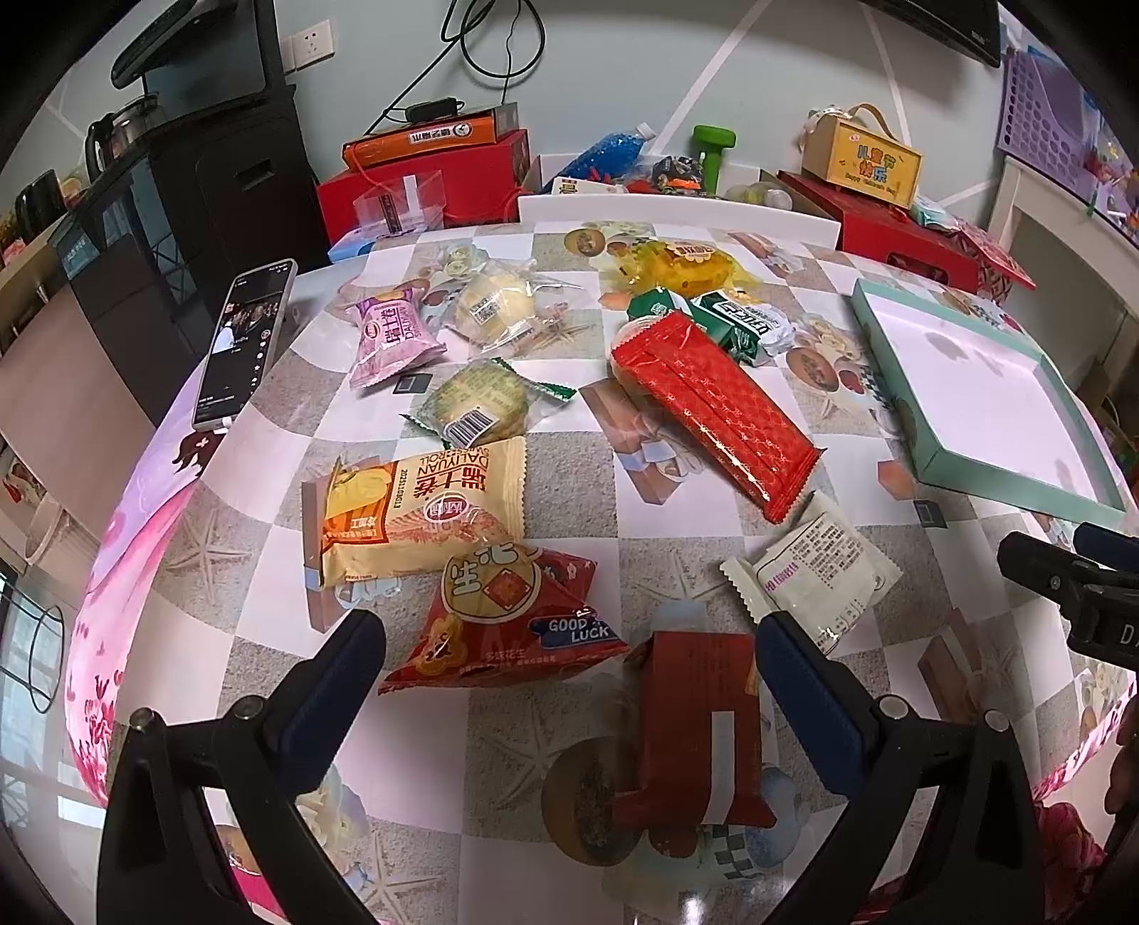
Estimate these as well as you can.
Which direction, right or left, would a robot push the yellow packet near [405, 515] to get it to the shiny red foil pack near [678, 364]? right
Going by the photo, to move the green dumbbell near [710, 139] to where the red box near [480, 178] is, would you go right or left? left
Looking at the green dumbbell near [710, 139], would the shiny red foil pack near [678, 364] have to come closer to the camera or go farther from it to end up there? farther
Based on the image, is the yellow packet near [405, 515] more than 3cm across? yes
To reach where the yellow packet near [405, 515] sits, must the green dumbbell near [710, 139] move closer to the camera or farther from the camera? closer
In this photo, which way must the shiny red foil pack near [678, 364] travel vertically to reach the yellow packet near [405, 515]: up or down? down
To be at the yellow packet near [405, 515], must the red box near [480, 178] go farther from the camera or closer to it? closer
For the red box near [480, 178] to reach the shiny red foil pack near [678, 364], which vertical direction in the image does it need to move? down
